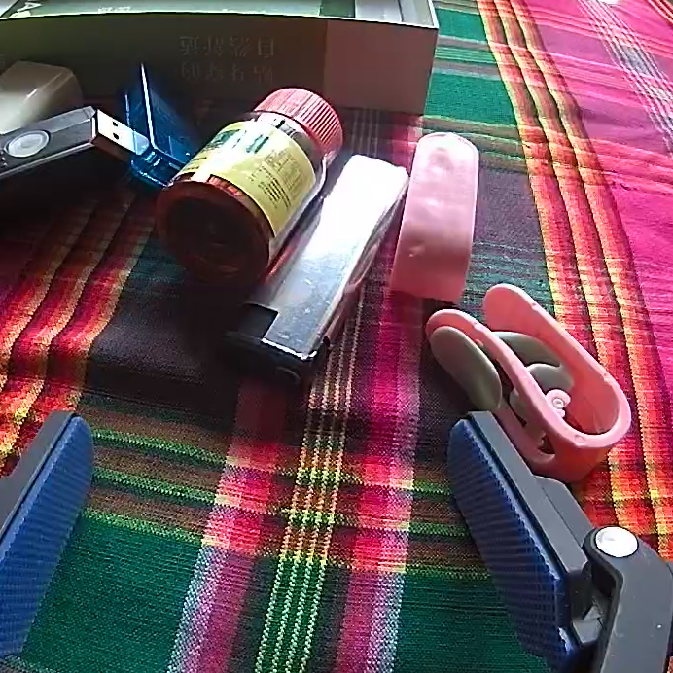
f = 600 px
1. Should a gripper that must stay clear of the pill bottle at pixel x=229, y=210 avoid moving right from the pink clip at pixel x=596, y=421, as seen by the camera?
no
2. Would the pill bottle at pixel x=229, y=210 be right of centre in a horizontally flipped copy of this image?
yes
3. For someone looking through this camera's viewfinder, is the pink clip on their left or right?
right
